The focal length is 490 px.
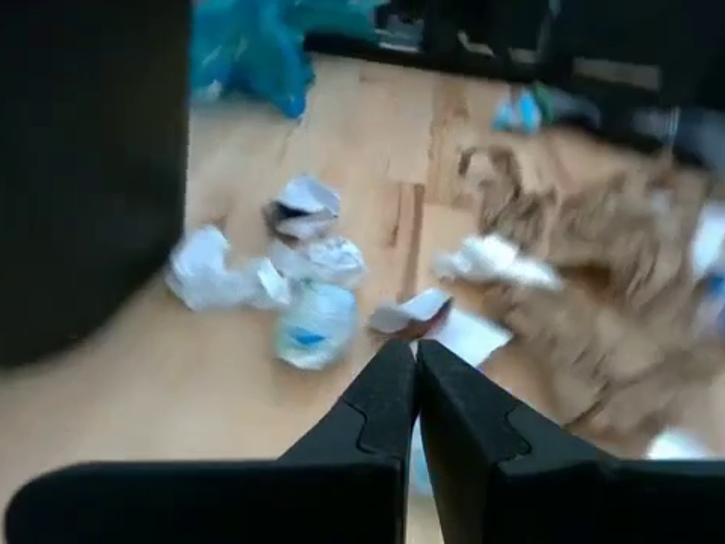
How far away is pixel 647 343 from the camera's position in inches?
10.07

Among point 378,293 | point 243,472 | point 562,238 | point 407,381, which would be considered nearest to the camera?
point 243,472

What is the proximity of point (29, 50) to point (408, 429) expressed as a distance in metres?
0.17

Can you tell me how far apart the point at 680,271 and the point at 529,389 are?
132 mm

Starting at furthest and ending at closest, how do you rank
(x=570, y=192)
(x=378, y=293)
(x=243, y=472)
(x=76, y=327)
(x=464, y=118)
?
(x=464, y=118) > (x=570, y=192) > (x=378, y=293) > (x=76, y=327) > (x=243, y=472)

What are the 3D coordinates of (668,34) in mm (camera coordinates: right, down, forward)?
(416, -324, 655)

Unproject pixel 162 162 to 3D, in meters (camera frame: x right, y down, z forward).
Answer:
(-0.102, -0.056, 0.252)

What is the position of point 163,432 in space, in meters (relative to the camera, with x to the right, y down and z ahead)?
(-0.085, 0.069, 0.210)

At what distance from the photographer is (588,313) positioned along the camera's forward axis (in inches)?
10.19

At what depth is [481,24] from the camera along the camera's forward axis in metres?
0.65

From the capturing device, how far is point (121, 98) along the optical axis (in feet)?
0.67

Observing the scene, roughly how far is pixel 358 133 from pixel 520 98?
7.07 inches

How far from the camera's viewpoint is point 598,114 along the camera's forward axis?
21.68 inches

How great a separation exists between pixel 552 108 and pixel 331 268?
0.40 meters

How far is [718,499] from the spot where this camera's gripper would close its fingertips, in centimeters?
7.6

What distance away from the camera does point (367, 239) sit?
1.106ft

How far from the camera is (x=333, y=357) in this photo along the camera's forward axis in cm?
23.4

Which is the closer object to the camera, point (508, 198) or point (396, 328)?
point (396, 328)

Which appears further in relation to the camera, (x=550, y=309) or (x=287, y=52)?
(x=287, y=52)

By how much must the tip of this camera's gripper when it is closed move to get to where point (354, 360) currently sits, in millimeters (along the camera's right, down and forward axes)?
(-16, 25, 142)

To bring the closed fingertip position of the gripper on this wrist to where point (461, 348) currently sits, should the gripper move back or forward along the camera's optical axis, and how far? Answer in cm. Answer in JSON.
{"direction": "forward", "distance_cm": 14.4}

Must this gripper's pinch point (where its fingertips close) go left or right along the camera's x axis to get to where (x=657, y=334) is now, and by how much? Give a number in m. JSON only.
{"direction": "right", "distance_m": 0.156}

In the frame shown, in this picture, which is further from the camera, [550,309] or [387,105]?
[387,105]

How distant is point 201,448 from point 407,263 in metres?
0.17

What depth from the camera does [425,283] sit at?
1.008 ft

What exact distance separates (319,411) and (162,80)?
0.17 m

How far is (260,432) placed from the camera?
21.5cm
